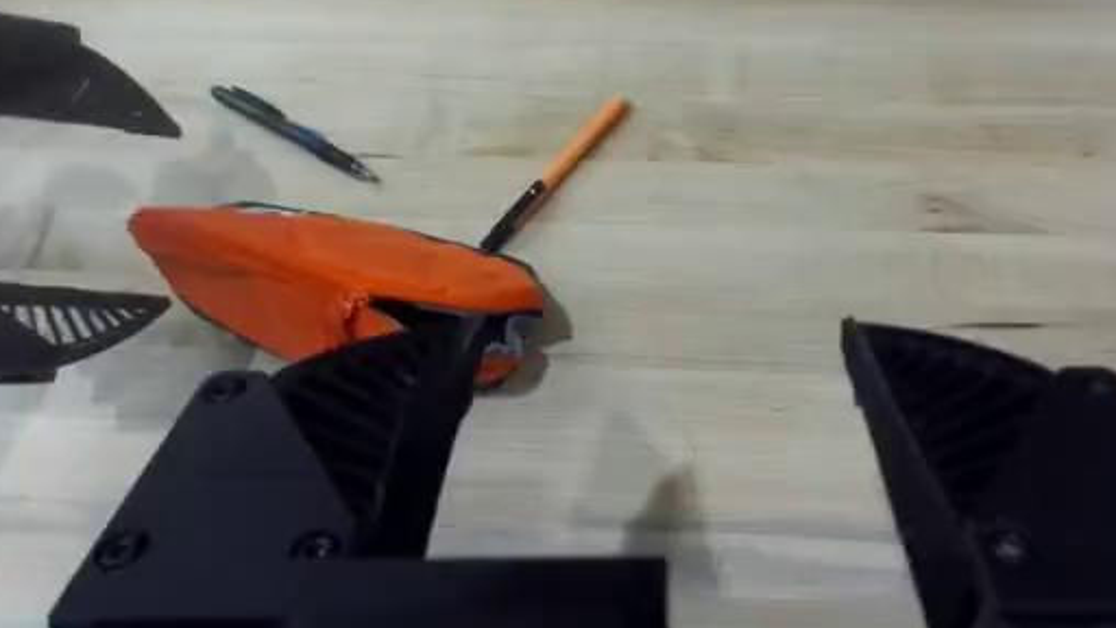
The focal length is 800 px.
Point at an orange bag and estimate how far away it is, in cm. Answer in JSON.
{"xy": [306, 278], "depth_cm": 40.1}
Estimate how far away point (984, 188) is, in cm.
49.3
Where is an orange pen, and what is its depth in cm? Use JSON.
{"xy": [611, 114], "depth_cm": 52.1}
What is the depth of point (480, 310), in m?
0.409
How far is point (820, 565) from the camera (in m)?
0.415
